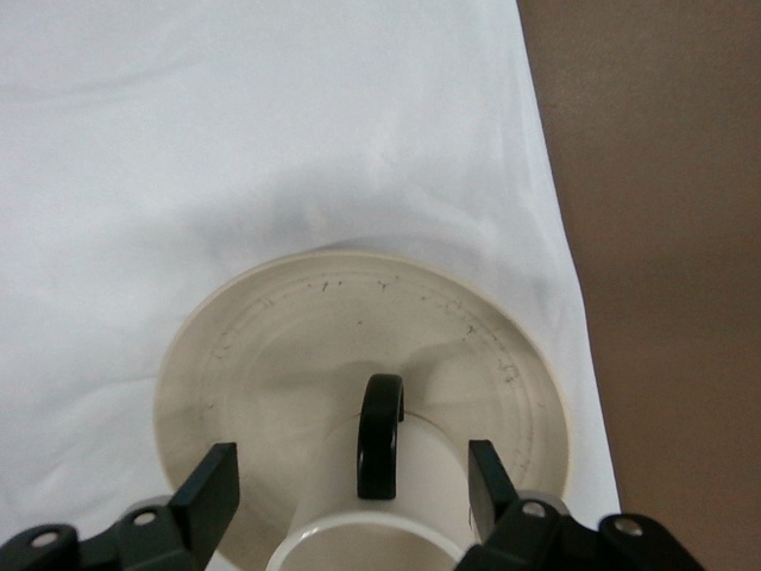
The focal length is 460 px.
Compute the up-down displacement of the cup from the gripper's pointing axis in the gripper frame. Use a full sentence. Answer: On the wrist cam picture, the cup is away from where the fingers aim, vertically, by 41 mm down.
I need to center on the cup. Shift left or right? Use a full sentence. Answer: For alignment with the cup, the direction of travel is right.
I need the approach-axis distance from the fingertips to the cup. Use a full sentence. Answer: The approach depth from the fingertips to the cup is about 17 mm.
